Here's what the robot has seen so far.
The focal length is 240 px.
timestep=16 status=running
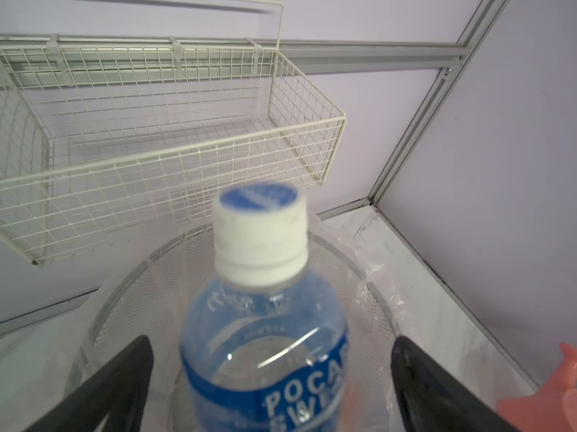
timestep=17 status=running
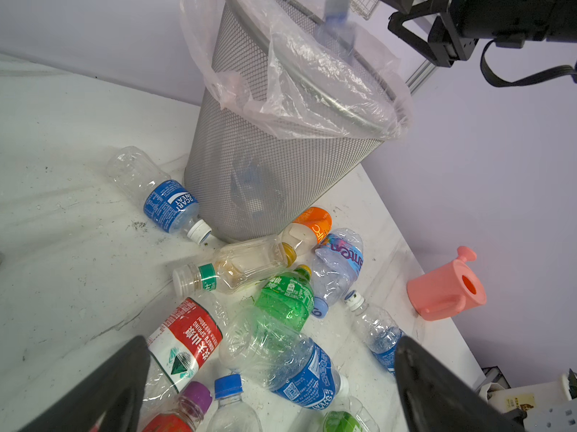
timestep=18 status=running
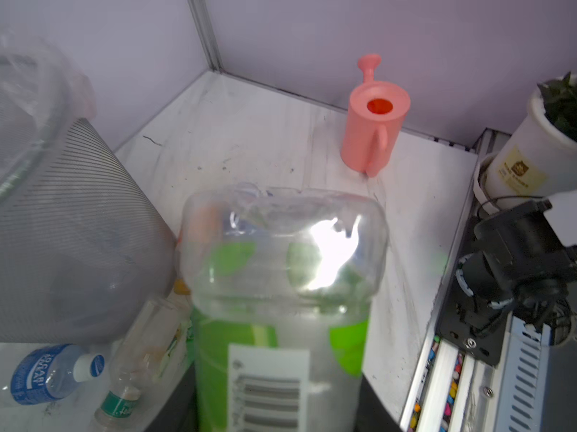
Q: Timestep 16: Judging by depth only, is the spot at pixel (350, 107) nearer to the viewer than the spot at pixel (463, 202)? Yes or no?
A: yes
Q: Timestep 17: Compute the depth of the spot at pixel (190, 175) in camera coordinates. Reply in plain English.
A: Its depth is about 14.9 in.
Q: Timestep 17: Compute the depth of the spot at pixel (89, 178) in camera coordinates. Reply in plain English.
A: It's about 13.5 in away.
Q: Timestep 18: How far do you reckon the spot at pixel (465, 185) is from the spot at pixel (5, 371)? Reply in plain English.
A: The distance is about 32.0 in.
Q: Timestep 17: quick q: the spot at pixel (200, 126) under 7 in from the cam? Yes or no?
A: no
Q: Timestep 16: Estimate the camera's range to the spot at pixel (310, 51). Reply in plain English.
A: I'd estimate 13.1 in.
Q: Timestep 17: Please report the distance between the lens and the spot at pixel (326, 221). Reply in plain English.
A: I'd estimate 19.8 in.
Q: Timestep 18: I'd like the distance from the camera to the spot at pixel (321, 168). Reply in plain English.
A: Maybe 19.6 in.
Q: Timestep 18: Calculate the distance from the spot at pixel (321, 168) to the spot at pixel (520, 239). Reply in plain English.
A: About 12.2 in.
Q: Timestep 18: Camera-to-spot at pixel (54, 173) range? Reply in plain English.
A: Roughly 7.3 in from the viewpoint.
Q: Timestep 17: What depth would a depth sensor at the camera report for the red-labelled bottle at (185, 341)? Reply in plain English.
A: Roughly 10.1 in from the viewpoint.
